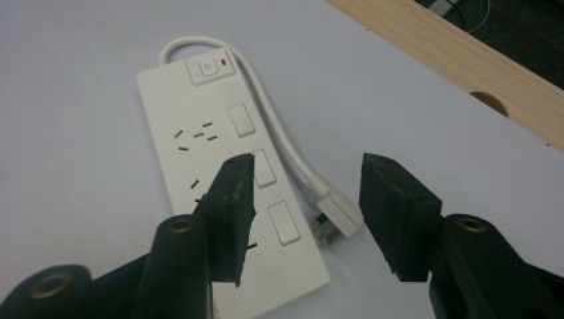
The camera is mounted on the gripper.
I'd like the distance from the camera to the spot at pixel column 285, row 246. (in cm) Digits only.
19.9
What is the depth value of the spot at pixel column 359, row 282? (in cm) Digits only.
21.6
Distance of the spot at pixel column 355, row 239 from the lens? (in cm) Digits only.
22.6
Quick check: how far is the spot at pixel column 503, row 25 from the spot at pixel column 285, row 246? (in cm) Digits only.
149.4
